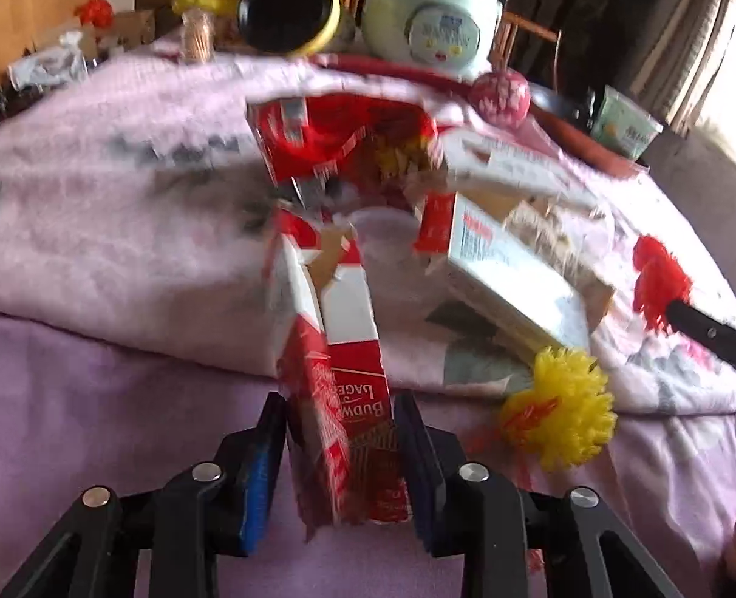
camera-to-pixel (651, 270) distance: 184 mm
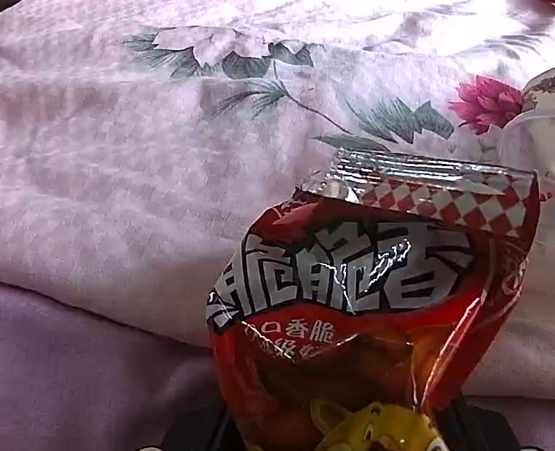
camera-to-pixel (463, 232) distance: 85 mm
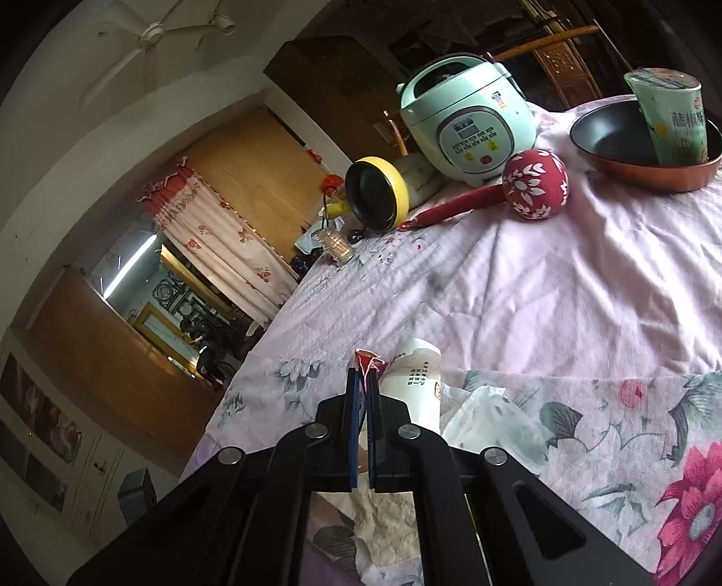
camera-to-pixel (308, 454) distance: 71 mm
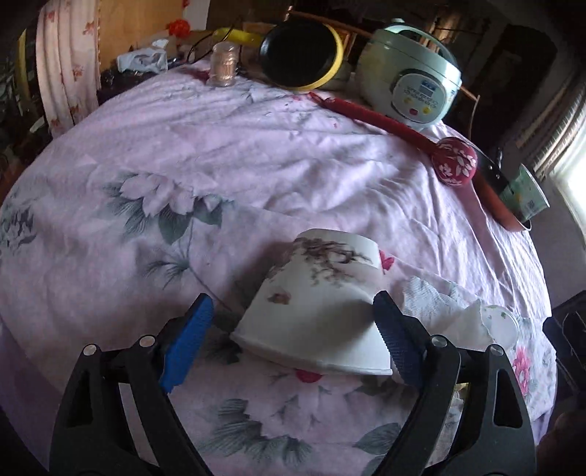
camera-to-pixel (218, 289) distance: 129 mm
